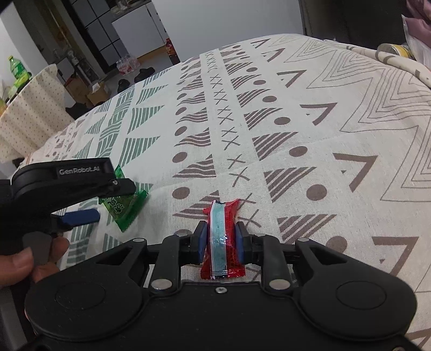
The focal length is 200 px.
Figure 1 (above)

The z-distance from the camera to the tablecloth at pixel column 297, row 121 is 20.0cm.
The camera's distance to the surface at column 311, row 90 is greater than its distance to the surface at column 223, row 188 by 3.0cm.
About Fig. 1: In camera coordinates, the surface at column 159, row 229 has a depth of 18.1cm.
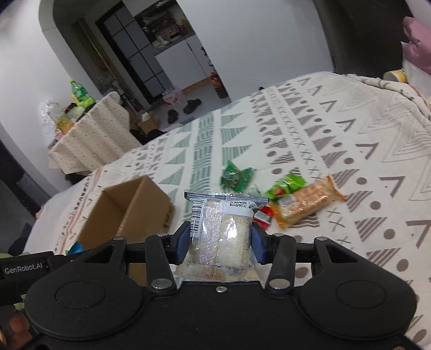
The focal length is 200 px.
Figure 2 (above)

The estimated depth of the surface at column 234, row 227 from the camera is 12.7cm.
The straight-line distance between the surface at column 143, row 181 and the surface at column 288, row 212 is 24.0cm.
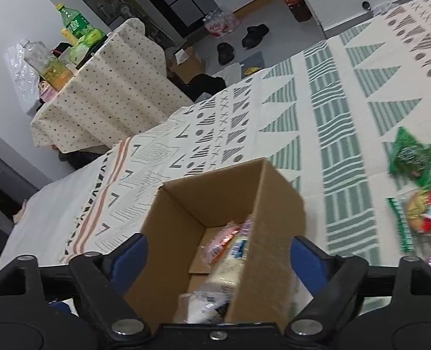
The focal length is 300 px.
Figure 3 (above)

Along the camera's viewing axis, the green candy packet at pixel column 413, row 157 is 25.3cm out.
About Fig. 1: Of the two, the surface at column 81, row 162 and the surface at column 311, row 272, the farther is the surface at column 81, row 162.
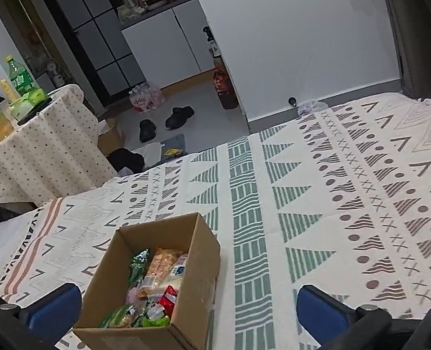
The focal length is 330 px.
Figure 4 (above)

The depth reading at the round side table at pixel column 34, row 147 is 99.9cm.
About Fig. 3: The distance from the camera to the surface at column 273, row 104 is 53.0cm.
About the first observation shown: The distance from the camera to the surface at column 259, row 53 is 31.3cm.
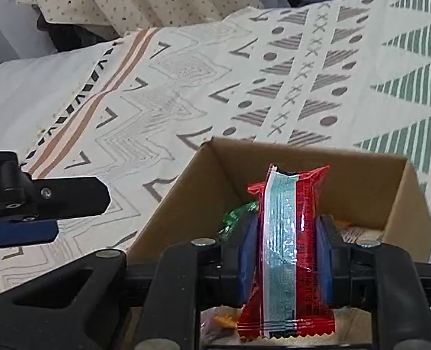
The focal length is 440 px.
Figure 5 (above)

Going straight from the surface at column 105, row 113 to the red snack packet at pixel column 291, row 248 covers 58.4cm.
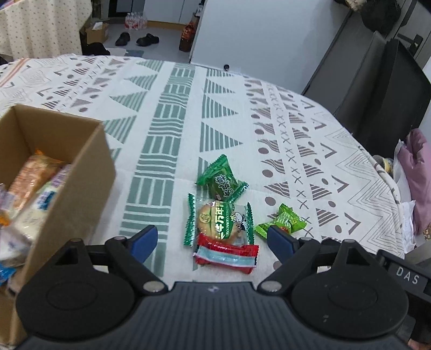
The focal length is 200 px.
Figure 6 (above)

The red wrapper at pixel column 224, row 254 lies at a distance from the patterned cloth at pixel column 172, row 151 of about 16.5cm.
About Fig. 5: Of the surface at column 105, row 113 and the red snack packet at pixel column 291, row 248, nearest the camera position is the red snack packet at pixel column 291, row 248.
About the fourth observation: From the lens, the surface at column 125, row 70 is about 335.2cm away.
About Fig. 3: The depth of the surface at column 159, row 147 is 69.7cm.
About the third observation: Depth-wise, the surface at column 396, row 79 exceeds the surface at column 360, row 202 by 6.3cm.
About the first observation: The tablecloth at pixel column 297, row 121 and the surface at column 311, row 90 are 6.2cm apart.
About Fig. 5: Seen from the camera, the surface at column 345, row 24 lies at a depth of 52.8cm.
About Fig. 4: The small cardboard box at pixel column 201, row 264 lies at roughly 43.8cm from the camera.
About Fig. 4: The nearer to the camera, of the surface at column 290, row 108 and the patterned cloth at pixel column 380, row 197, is the patterned cloth at pixel column 380, row 197.
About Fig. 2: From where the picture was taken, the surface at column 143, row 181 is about 33.0cm away.
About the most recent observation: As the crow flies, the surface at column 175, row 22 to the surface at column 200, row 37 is 128.0cm.
